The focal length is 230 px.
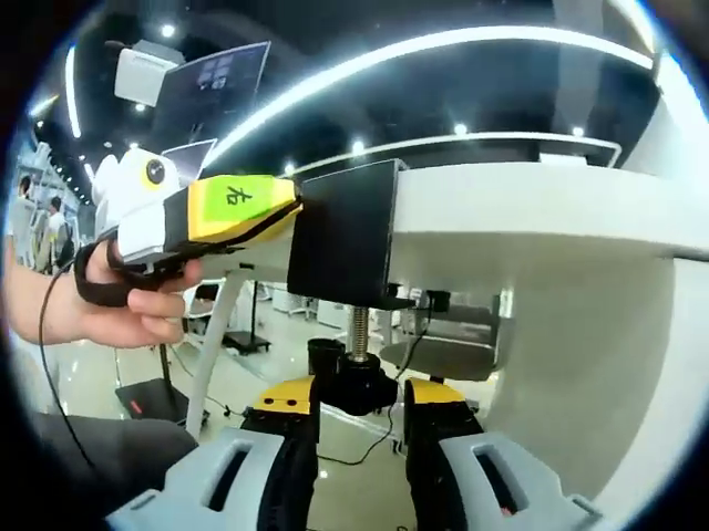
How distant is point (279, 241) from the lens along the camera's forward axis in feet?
0.379

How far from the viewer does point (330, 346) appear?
1400mm

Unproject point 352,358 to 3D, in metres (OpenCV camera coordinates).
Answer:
(-0.006, 0.042, 0.100)

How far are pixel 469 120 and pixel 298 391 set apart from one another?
11.024 feet

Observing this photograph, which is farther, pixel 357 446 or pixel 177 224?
pixel 357 446

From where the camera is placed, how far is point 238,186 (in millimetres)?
79

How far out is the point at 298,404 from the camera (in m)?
0.078

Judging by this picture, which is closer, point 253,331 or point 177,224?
point 177,224

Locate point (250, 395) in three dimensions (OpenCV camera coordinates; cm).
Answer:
(-62.6, 70.4, 103.0)

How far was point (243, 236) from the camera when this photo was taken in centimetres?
9.6

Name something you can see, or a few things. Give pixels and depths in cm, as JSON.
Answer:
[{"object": "white counter", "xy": [521, 205], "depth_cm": 5.5}, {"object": "black knob", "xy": [357, 382], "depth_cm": 9.6}, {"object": "black clamp", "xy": [345, 235], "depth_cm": 8.3}]

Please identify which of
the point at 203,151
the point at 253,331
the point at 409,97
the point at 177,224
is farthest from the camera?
the point at 409,97

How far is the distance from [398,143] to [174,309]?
357.8 cm

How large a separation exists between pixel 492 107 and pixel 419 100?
940 mm

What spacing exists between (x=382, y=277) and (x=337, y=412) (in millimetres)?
1241

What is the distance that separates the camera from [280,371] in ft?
4.740

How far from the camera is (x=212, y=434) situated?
60.5 cm

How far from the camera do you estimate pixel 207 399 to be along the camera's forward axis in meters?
0.833
